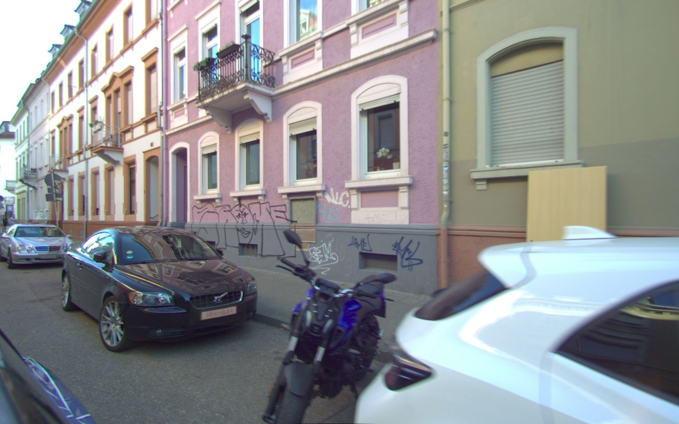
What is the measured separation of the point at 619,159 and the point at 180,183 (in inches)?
497

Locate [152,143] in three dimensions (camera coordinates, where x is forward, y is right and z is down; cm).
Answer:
(1379, -709, -256)

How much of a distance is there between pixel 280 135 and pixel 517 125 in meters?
5.25

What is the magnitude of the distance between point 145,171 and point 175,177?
2.45 m

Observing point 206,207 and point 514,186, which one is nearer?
point 514,186

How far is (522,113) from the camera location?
17.0 feet

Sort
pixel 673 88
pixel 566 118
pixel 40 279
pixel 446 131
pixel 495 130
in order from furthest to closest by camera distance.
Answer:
pixel 40 279 > pixel 446 131 > pixel 495 130 > pixel 566 118 > pixel 673 88

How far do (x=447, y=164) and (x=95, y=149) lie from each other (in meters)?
16.3

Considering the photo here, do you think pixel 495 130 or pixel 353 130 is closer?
pixel 495 130

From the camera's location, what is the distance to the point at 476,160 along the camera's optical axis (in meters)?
5.46

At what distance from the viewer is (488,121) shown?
535cm

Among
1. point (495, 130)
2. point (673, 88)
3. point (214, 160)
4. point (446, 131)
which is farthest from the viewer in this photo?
point (214, 160)

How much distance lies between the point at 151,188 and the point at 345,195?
35.2ft

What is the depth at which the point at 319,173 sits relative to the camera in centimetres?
768

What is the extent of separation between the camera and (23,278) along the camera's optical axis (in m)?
9.20

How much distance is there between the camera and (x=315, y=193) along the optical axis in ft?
25.4

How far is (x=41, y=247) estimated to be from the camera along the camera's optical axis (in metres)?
11.1

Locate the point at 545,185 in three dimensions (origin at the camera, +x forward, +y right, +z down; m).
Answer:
(4.68, 2.81, -0.33)

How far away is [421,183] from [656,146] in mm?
3015

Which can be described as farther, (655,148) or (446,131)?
(446,131)

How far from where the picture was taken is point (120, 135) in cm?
1620

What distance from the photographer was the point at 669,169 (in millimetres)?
4003

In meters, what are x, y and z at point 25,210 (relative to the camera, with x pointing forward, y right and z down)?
(34.58, -30.21, -0.02)
